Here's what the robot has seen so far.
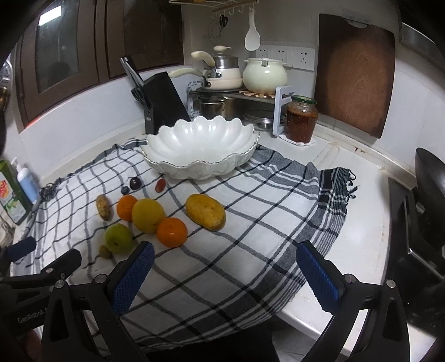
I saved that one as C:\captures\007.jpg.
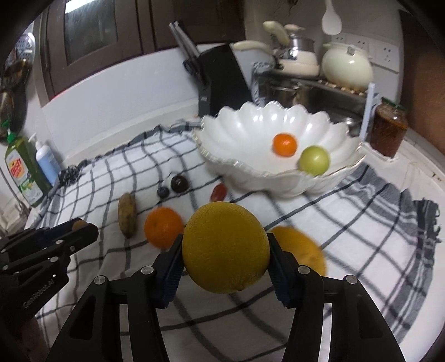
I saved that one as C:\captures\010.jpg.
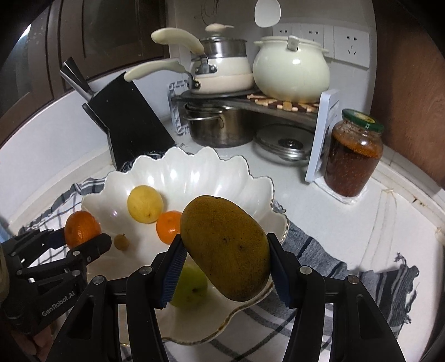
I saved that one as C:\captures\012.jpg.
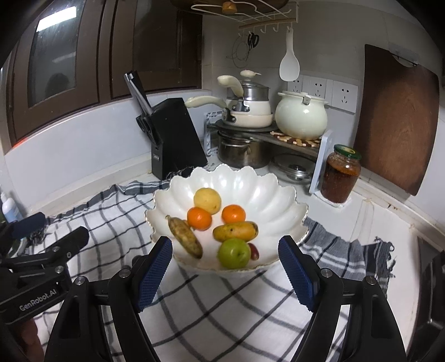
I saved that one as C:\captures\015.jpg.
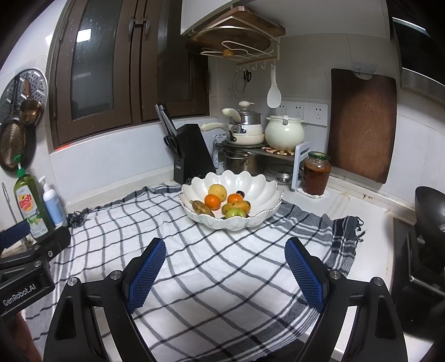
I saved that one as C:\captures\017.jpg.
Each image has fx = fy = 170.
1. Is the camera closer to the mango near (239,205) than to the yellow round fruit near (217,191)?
yes
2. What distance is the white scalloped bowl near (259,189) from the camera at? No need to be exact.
approximately 55 cm
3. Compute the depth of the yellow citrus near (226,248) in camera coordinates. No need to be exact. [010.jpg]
approximately 9 cm
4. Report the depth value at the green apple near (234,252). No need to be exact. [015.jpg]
approximately 23 cm
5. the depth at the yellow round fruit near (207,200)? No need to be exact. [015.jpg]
approximately 33 cm
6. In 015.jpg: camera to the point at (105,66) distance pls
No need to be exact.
approximately 33 cm
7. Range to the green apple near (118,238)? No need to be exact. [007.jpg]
approximately 21 cm
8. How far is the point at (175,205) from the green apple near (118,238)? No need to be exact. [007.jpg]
approximately 13 cm
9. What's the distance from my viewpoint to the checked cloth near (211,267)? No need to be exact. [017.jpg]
approximately 32 cm
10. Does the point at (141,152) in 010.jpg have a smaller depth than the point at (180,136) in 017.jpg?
yes
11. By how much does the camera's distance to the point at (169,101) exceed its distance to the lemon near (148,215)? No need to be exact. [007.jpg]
approximately 29 cm
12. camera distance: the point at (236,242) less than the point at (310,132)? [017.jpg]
yes
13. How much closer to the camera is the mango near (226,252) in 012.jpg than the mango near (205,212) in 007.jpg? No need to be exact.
17 cm
